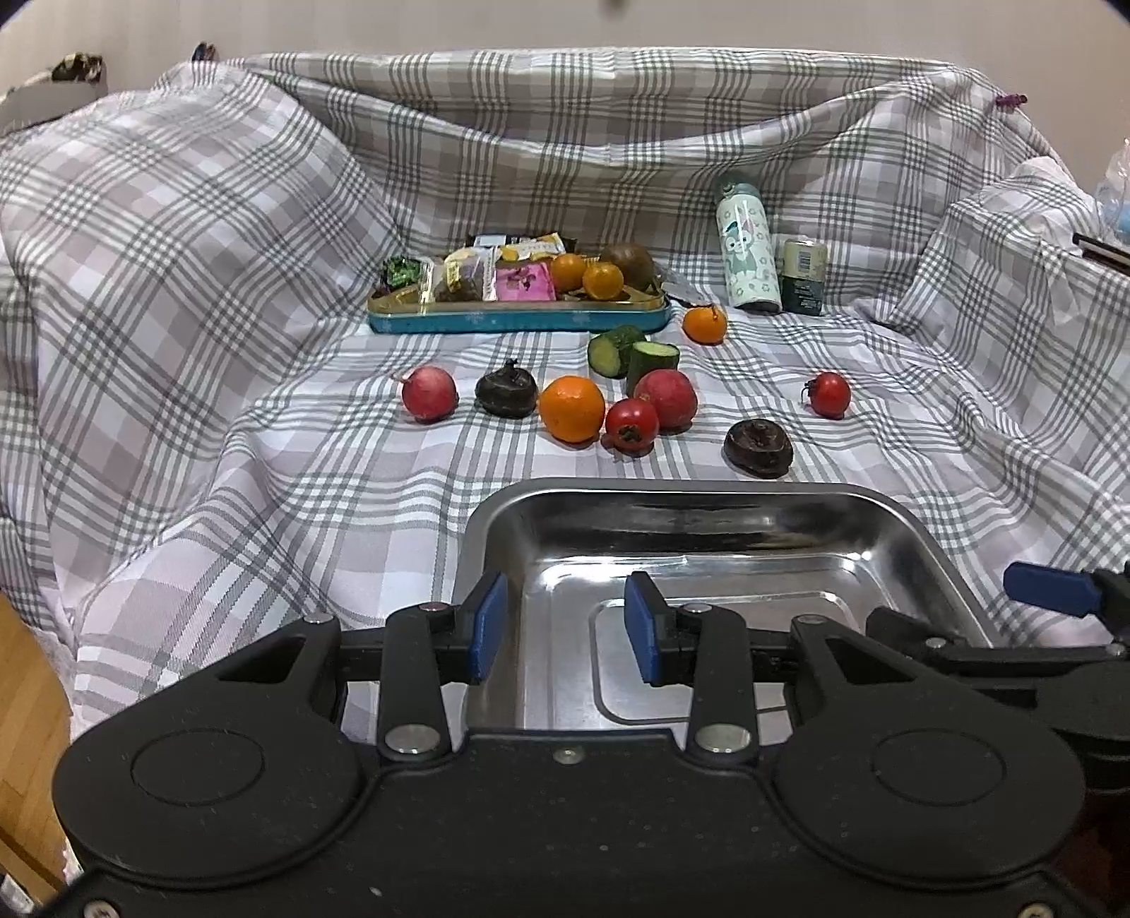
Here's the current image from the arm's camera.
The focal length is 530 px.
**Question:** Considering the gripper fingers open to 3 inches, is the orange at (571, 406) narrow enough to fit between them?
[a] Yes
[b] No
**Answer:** [a]

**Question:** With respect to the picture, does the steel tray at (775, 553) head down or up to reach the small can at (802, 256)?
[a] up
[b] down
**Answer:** [a]

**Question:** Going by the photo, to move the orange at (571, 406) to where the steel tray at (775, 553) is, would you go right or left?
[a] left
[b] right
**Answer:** [b]

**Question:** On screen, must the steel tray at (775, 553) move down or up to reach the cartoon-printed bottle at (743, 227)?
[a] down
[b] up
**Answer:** [b]

